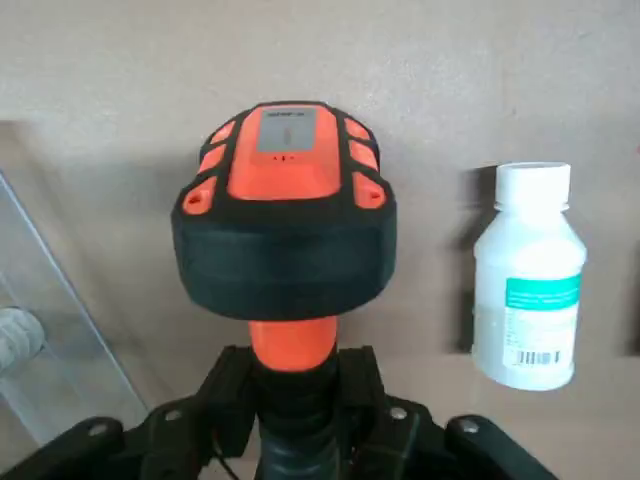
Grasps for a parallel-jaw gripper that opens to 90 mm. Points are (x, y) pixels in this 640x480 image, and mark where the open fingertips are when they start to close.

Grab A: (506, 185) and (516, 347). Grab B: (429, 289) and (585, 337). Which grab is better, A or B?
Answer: B

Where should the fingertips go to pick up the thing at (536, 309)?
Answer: [[424, 280], [600, 262]]

